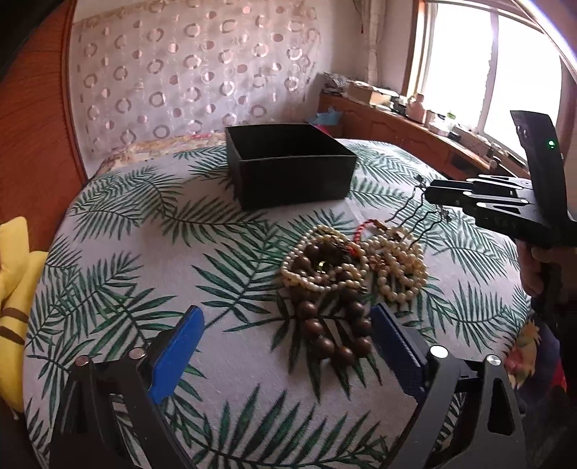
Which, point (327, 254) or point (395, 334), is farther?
point (327, 254)

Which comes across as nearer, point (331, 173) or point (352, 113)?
point (331, 173)

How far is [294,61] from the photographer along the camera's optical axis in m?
1.58

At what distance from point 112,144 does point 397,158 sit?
2244 millimetres

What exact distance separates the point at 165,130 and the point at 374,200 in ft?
6.83

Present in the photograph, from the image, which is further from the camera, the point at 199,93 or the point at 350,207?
the point at 199,93

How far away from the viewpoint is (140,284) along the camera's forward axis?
149 mm

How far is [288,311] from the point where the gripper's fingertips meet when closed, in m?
0.02

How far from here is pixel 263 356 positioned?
0.12 m

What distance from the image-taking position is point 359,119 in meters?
1.59

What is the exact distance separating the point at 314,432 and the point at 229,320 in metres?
0.09

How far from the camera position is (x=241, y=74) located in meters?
1.54

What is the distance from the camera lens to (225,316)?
142 mm

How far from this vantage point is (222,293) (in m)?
0.15

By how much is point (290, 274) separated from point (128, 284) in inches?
5.30

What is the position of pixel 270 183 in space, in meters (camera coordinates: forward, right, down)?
(0.209, -0.017, -0.061)

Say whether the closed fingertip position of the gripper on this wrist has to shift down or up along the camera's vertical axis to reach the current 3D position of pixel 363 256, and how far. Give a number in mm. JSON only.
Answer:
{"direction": "up", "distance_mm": 25}

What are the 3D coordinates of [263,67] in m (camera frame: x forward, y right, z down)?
(1.550, -0.230, -1.640)

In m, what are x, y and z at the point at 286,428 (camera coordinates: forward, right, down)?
(0.093, -0.001, 0.102)

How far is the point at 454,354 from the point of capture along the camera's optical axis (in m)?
0.12

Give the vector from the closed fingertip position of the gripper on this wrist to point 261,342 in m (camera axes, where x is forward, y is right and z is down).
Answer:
(0.001, -0.017, 0.027)

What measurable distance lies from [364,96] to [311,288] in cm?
194.6

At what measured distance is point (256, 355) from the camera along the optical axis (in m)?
0.12

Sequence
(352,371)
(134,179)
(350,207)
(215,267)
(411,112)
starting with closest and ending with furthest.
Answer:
1. (352,371)
2. (215,267)
3. (350,207)
4. (134,179)
5. (411,112)

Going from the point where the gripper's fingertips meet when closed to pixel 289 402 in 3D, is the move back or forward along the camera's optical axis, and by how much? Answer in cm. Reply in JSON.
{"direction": "back", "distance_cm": 2.6}

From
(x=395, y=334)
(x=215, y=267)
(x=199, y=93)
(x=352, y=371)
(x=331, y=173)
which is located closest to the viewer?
(x=395, y=334)

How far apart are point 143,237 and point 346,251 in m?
0.19
